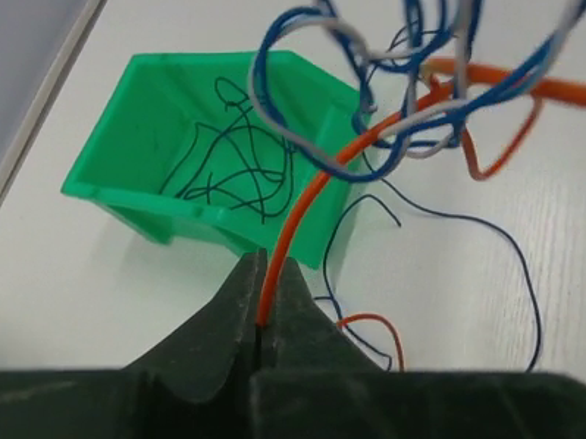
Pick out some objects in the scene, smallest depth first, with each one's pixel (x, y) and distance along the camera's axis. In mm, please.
dark blue cable: [273, 188], 409 mm
green plastic bin: [166, 156], 458 mm

